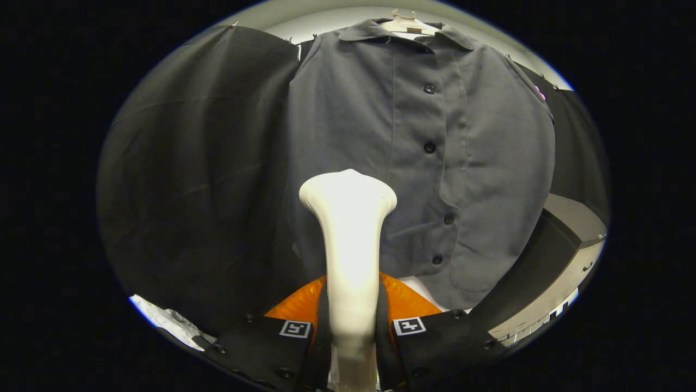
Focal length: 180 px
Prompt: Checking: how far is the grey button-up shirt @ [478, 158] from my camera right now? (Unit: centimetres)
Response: 19.2

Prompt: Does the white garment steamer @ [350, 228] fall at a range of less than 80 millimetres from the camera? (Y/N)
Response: N

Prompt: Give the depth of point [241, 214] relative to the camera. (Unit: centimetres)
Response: 65.5

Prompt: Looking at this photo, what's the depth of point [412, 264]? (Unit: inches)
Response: 10.1

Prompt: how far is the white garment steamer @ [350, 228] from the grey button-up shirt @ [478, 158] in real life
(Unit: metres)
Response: 0.207

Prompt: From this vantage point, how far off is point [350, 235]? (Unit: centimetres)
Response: 12.0

